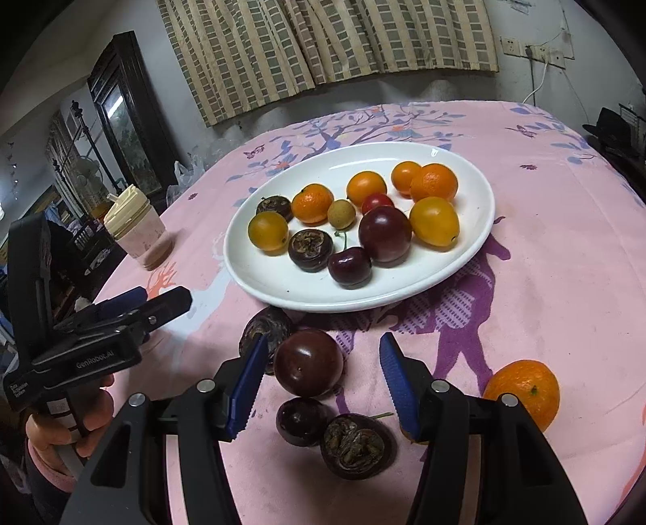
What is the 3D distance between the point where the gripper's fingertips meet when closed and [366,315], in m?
0.05

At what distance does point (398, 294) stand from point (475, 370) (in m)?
0.07

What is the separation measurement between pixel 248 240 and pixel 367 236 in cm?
13.2

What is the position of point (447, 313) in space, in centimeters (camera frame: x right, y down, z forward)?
(8.0, 2.5, 14.8)

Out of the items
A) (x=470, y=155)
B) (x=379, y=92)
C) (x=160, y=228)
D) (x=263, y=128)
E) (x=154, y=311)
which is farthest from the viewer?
(x=263, y=128)

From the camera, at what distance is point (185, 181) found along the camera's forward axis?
3.794ft

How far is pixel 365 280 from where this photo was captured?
180mm

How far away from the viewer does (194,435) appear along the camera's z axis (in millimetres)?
52

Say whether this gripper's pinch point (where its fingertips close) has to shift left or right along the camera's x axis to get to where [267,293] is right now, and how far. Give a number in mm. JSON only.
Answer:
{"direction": "left", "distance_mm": 40}

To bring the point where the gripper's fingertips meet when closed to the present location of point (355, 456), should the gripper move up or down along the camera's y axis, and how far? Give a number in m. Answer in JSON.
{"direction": "down", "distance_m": 0.047}

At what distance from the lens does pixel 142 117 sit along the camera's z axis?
0.96 m

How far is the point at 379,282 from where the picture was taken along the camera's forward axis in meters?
0.17

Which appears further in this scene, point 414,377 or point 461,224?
point 461,224

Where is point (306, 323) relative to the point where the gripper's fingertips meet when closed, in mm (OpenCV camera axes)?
(-14, -3, 45)

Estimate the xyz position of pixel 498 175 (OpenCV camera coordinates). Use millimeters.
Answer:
(210, -120, 228)

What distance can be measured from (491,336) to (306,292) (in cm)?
13.5

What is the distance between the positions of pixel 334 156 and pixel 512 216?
0.23 meters

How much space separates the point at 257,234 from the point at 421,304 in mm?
151

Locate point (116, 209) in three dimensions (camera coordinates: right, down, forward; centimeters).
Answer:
(-30.2, -9.6, 25.6)

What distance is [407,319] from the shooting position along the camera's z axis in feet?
0.51

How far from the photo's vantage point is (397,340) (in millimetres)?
147

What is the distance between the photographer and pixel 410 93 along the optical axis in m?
0.81

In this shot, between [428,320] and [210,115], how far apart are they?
4.740ft

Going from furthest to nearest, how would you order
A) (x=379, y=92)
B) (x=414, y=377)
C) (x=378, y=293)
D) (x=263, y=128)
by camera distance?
(x=263, y=128), (x=379, y=92), (x=378, y=293), (x=414, y=377)

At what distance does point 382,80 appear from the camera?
2.629 ft

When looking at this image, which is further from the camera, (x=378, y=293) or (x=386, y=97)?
(x=386, y=97)

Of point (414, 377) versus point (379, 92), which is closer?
point (414, 377)
